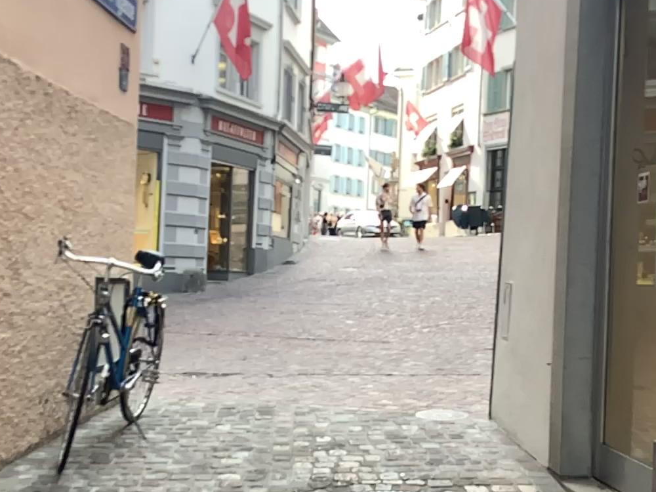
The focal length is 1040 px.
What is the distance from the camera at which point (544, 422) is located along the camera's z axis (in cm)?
473

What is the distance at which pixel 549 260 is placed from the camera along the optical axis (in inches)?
188

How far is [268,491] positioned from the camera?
4.53 metres

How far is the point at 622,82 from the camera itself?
4.63m

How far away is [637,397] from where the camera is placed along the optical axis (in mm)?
4549

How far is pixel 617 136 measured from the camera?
455cm

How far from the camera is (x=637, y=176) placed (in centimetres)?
464

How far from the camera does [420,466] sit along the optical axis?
16.2 ft
